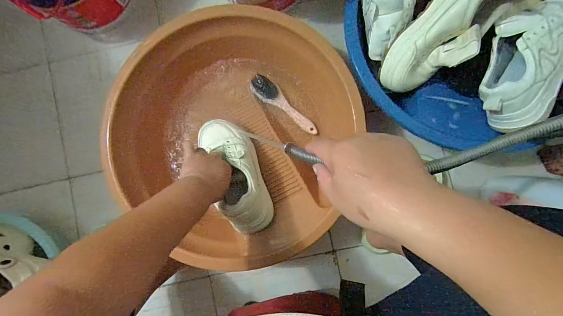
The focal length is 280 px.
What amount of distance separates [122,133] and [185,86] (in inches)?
6.61

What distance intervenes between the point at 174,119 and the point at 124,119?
0.11 meters

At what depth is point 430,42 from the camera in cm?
47.3

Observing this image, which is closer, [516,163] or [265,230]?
[265,230]

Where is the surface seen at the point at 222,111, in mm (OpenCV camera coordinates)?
(-138, -109, 654)

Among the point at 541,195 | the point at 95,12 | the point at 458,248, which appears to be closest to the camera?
the point at 458,248

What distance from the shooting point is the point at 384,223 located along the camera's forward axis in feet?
0.66

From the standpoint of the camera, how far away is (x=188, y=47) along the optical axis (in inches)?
23.63

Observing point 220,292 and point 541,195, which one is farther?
point 220,292

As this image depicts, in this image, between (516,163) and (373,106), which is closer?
(373,106)

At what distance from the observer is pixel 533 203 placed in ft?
1.62

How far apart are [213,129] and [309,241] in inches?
11.48

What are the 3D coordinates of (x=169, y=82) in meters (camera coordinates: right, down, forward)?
(-0.246, -0.166, 0.609)

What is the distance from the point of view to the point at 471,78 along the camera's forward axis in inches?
20.00

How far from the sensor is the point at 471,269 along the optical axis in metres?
0.19

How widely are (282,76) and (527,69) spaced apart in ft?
1.44

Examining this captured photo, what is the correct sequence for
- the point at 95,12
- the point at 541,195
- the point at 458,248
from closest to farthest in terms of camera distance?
1. the point at 458,248
2. the point at 541,195
3. the point at 95,12

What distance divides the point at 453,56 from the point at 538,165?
0.42 metres

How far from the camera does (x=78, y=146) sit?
2.459ft

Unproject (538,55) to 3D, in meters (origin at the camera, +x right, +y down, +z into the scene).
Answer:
(0.406, -0.162, 0.437)

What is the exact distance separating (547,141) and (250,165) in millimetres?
680

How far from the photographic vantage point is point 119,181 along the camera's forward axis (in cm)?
53.8

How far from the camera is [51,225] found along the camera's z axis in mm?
678
